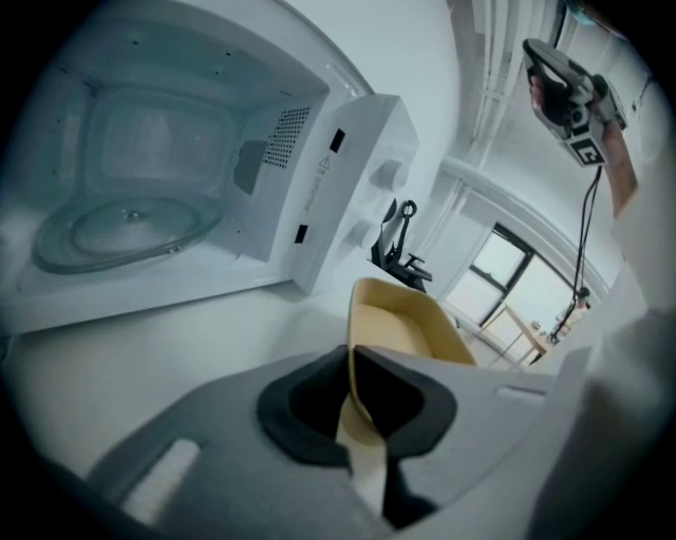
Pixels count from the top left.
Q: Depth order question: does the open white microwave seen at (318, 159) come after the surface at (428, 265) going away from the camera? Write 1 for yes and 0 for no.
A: 0
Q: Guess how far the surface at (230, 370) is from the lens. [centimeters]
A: 10.1cm
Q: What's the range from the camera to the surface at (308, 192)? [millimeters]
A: 154mm
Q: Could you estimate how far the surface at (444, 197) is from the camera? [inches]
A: 93.2in
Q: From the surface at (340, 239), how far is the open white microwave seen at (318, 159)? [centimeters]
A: 8.9cm
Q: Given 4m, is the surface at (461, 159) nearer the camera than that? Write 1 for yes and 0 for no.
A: 1
